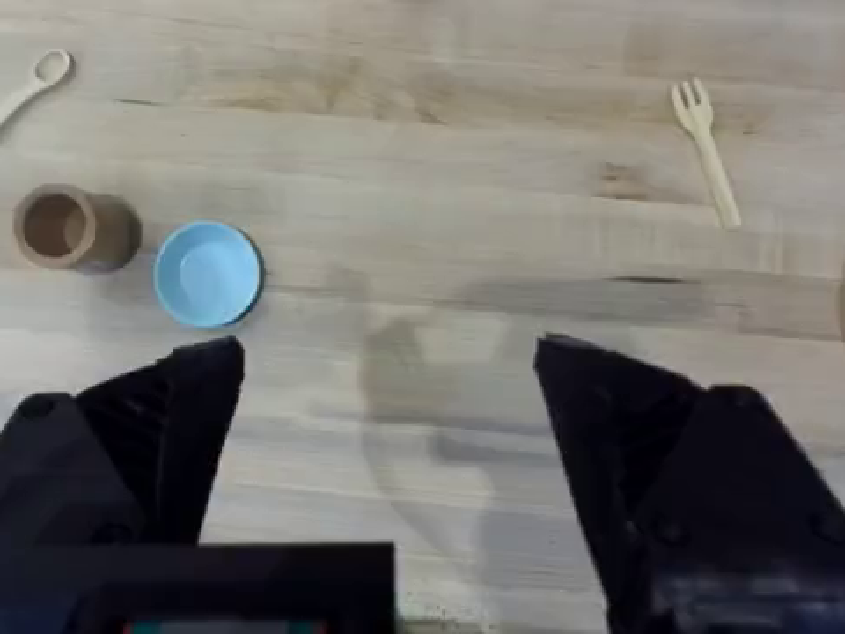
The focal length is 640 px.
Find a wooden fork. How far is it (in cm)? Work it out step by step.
Position in the image: (706, 147)
Endpoints: (685, 82), (727, 228)
Size in pixels = √((727 − 685)² + (228 − 82)²) = 152 px
Real size ≈ 11.2 cm
Depth = focal length × real size ÷ size in pixels = 640 × 11.2 ÷ 152 = 47.2 cm
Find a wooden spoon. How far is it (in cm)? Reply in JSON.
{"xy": [16, 101], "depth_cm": 49.1}
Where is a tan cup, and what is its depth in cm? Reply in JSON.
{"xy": [60, 228], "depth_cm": 46.5}
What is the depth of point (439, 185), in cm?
48.2
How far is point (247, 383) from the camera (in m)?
0.483
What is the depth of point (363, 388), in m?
0.481
